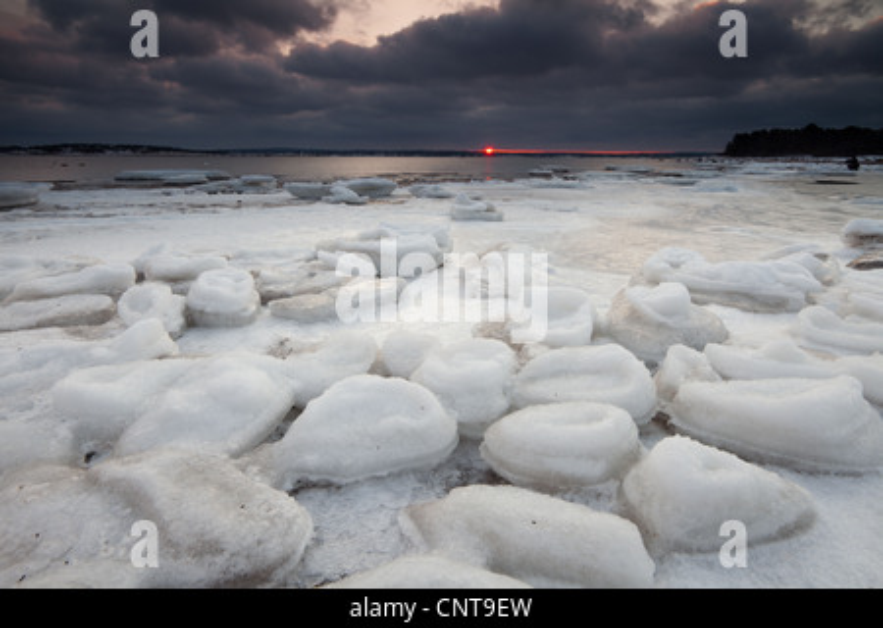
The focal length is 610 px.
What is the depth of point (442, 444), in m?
1.90
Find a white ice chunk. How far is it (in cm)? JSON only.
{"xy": [532, 538], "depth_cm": 143.2}
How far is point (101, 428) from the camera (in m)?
2.00
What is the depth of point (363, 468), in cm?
181.1
